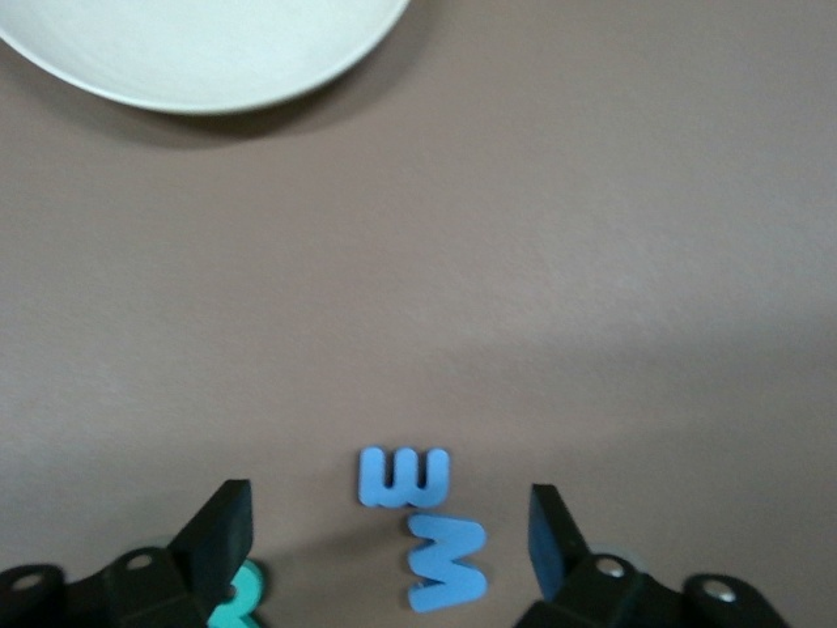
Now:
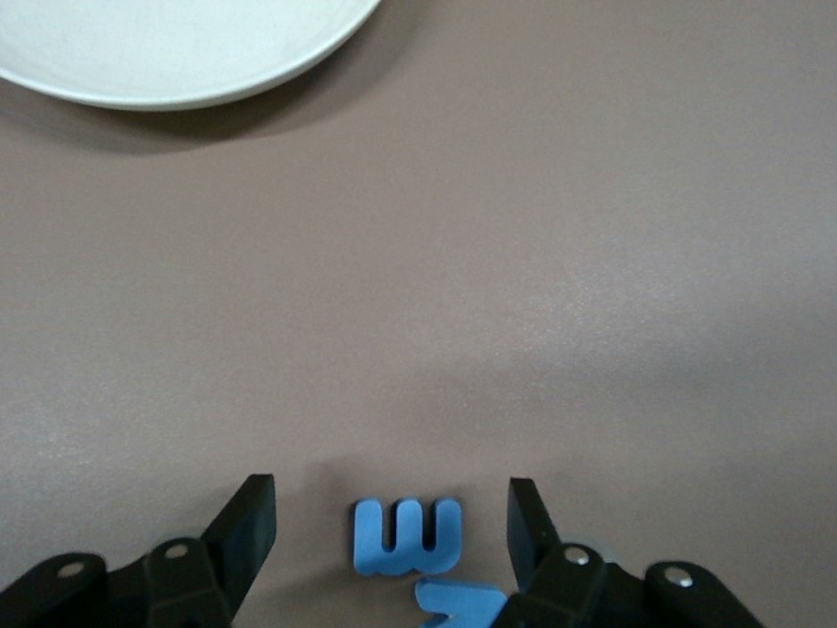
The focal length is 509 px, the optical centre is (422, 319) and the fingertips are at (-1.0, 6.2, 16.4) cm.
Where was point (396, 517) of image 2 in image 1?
[395, 462]
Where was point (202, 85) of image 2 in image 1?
[237, 93]
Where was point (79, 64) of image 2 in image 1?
[130, 68]
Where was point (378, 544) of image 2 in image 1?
[379, 482]
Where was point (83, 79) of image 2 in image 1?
[133, 82]
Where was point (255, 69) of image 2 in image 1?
[284, 81]
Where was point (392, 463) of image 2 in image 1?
[393, 419]
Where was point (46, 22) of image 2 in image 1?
[101, 29]
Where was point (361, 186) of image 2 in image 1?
[372, 183]
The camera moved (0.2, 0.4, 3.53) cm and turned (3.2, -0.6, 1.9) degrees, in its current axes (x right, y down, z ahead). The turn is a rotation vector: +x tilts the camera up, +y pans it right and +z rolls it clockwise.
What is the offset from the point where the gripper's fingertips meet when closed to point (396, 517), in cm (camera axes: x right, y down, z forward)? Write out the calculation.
In image 1: (395, 462)
Lens distortion: small
Corrected for the turn = (395, 462) rotated by (-3.2, 0.6, -1.9) degrees = (405, 494)
Shift in y = 494 - 517 = -23 px
Pixels from centre = 494 - 319 = 175 px
Depth = (focal length * move down - pixels from centre * move ahead) / shift = (509 * 0.4 - 175 * 3.53) / (-23) = (203.6 - 617.75) / (-23) = -414.15 / (-23) = 18.0 cm
Right of the camera = (x - centre x) * depth / focal length = (396 - 422) * 18.0 / 509 = -0.9 cm
Down from the camera = (y - centre y) * depth / focal length = (517 - 319) * 18.0 / 509 = 7.0 cm
From the fingertips = (right, down, depth) - fingertips = (-0.9, 7.0, 18.0) - (-1.0, 6.2, 16.4) = (0.1, 0.8, 1.6) cm
Between the fingers? maybe
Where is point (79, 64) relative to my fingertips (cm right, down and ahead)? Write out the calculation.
In image 1: (130, 68)
Lens distortion: small
Corrected for the turn = (130, 68) rotated by (-3.2, 0.6, -1.9) degrees = (137, 113)
Shift in x = 137 - 79 = 58 px
Pixels from centre = 137 - 422 = -285 px
Depth = (focal length * move right - pixels from centre * move ahead) / shift = (509 * 0.2 - (-285) * 3.53) / 58 = (101.8 - (-1006.05)) / 58 = 1107.85 / 58 = 19.1 cm
Right of the camera ~ -13.0 cm
Down from the camera ~ -9.7 cm
From the fingertips = (right, down, depth) - fingertips = (-13.0, -9.7, 19.1) - (-1.0, 6.2, 16.4) = (-12.0, -15.9, 2.7) cm
Between the fingers? no
